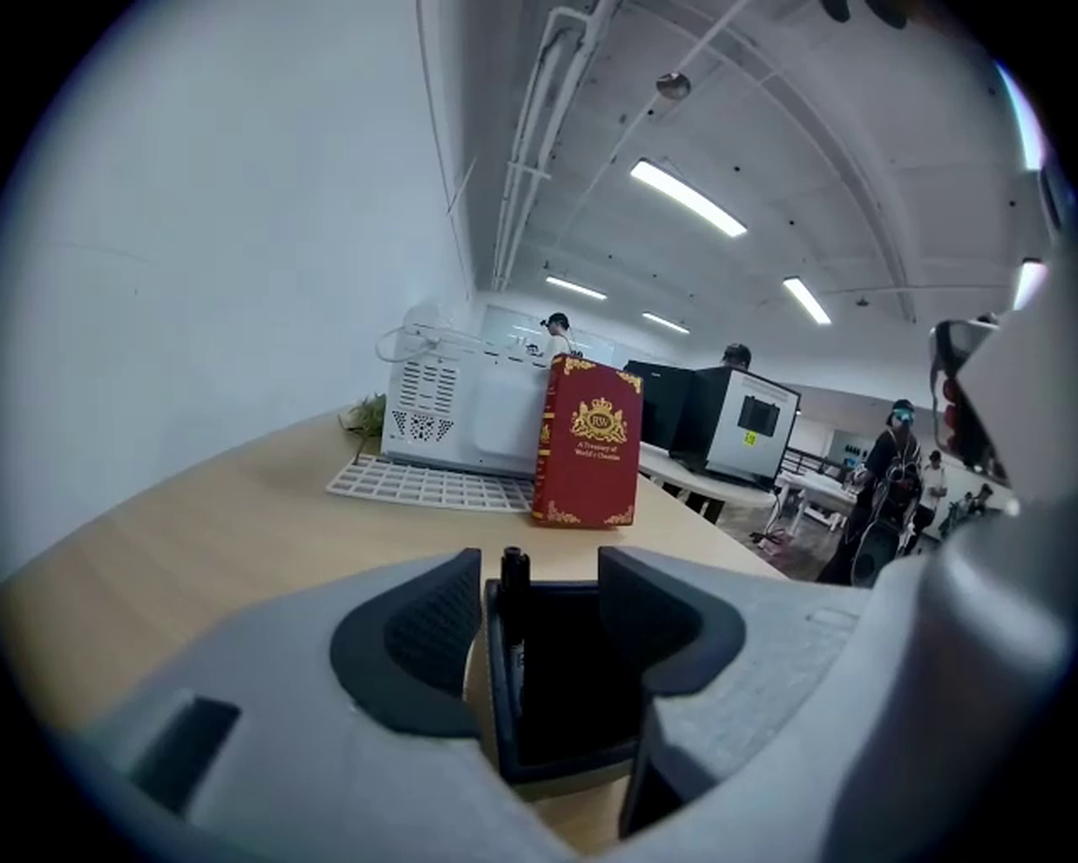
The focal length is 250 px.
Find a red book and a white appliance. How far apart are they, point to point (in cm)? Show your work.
Red book: pixel (587, 444), depth: about 41.2 cm
White appliance: pixel (453, 405), depth: about 44.8 cm
Gap across the image: about 24.3 cm
Depth gap = 44.8 - 41.2 = 3.6 cm
Straight-line distance = sqrt(gap across the image^2 + depth gap^2) = sqrt(24.3^2 + 3.6^2) = 24.6 cm
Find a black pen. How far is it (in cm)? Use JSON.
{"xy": [516, 580], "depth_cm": 10.6}
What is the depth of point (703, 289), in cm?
435.3
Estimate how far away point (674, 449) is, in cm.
127.9
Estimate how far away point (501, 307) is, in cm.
509.3
